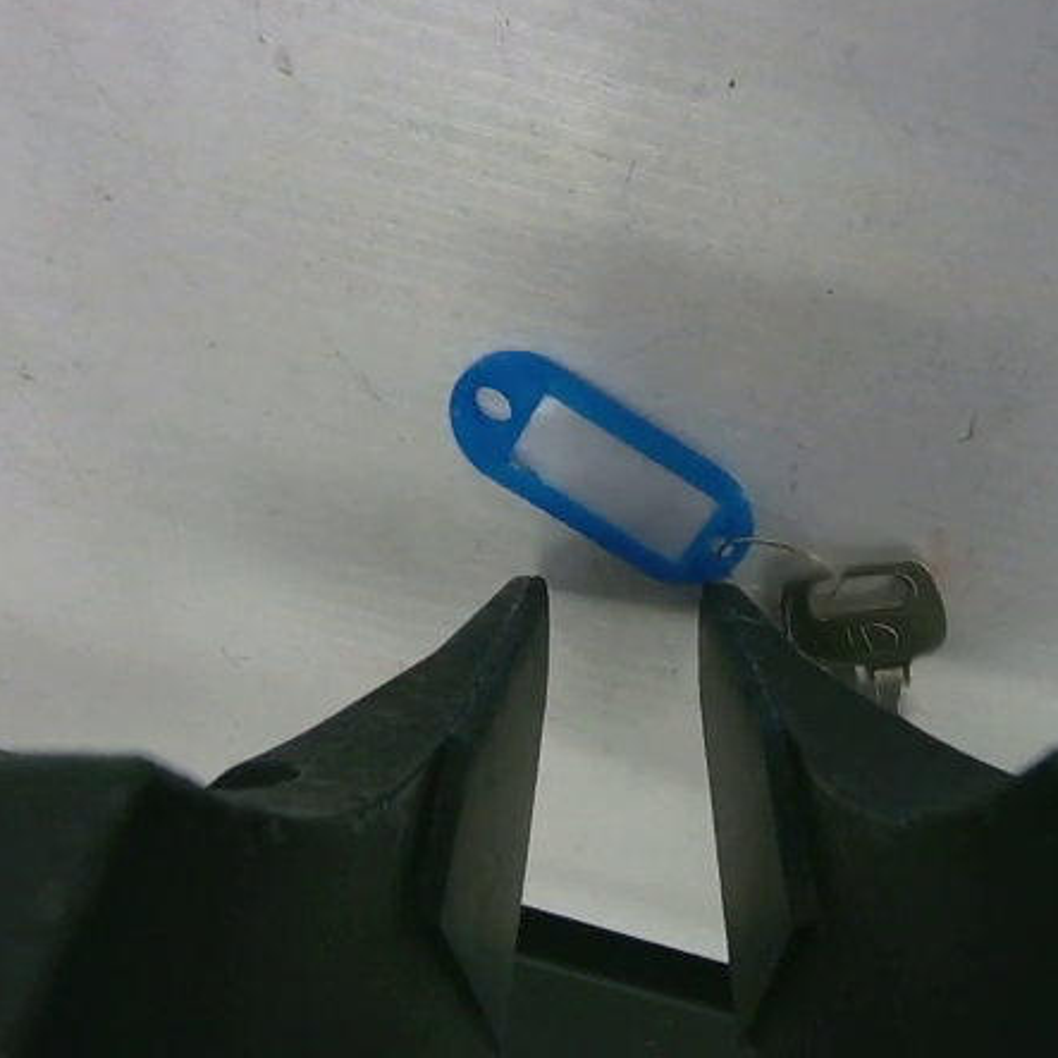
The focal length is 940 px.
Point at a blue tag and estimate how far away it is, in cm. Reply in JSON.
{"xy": [497, 395], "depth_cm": 13.9}
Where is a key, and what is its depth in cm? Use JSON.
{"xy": [865, 626], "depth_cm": 14.7}
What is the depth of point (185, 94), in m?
0.123
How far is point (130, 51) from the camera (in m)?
0.121
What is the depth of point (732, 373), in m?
0.130
